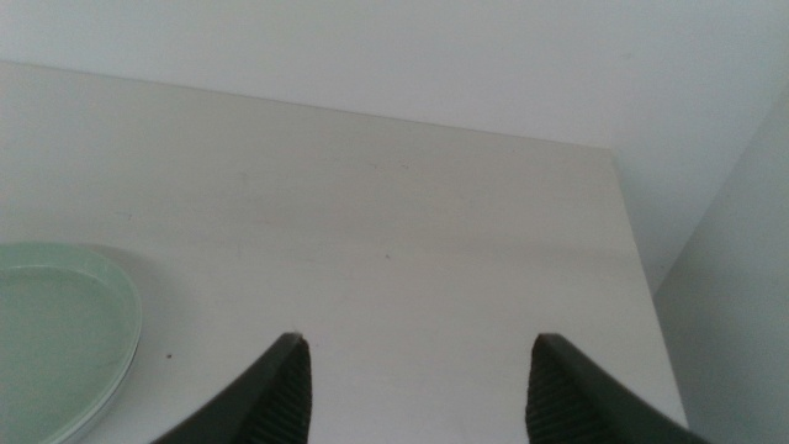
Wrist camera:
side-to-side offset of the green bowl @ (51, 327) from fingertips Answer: 24.2 centimeters left
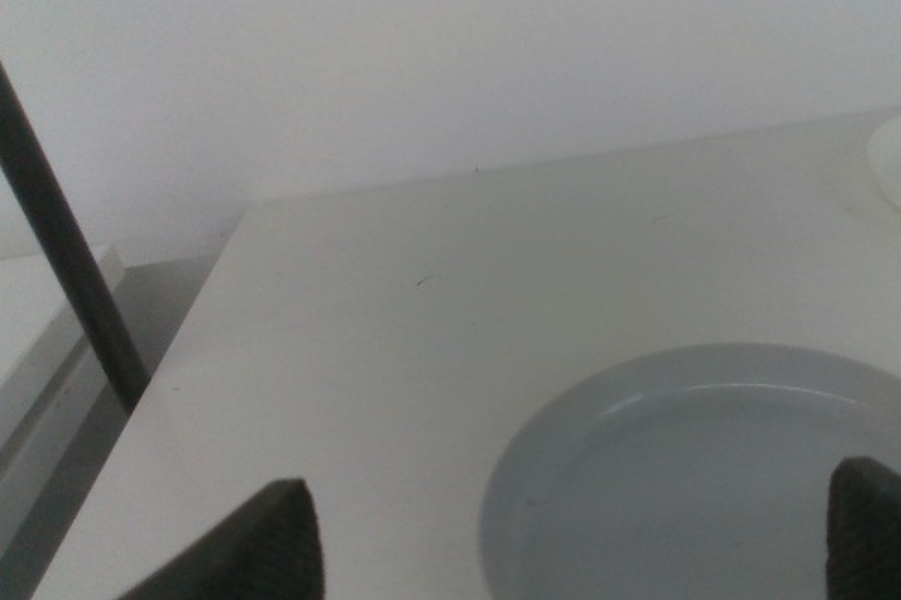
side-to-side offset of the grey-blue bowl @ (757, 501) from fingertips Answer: 7.2 centimeters right
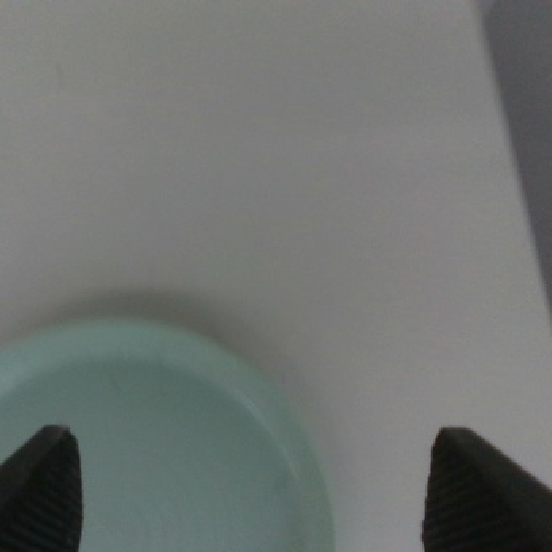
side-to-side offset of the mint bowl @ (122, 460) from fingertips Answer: 4.8 centimeters left
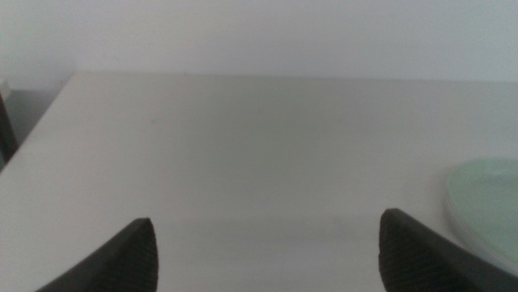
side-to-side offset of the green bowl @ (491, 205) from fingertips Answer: 24.2 centimeters right
